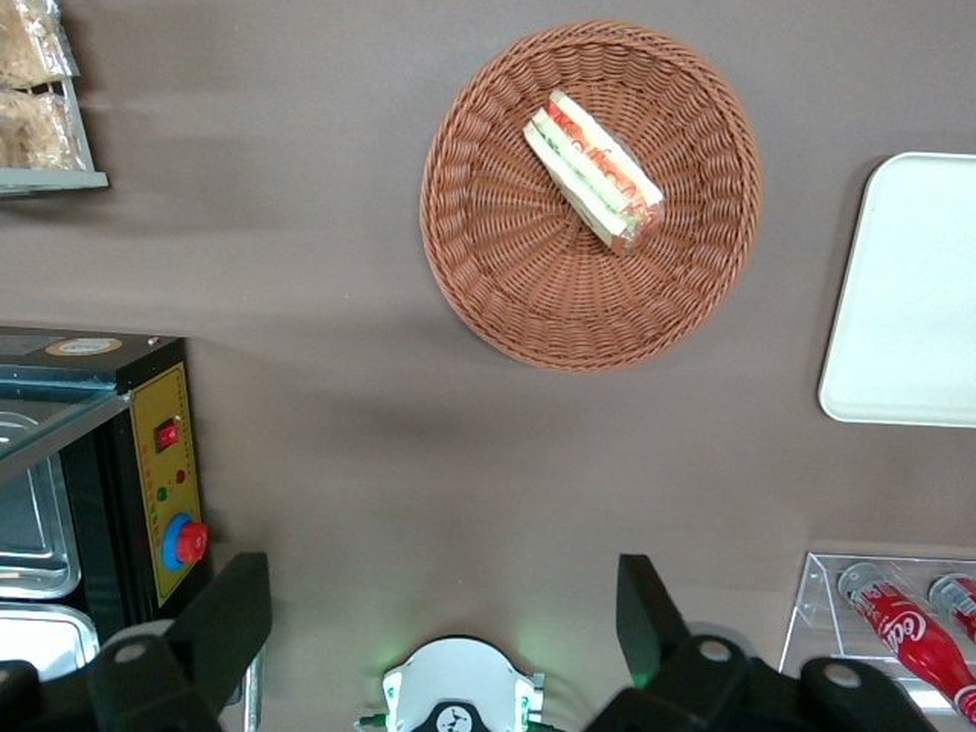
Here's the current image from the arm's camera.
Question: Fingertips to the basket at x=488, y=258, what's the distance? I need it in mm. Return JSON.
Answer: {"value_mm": 438}

